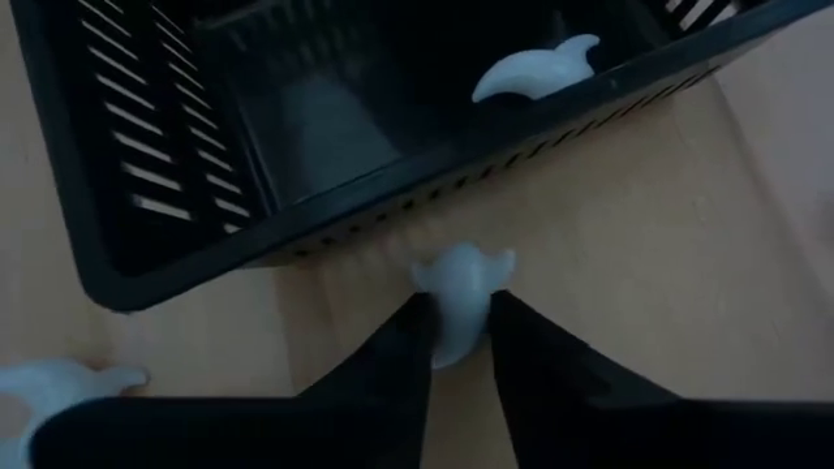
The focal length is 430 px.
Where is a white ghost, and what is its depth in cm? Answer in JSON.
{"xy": [537, 72], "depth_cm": 11.4}
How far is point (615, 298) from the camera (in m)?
0.106
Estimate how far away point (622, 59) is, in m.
0.120
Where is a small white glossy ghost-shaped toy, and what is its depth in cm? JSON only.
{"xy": [467, 274], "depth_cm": 9.9}
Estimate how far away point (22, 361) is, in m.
0.107
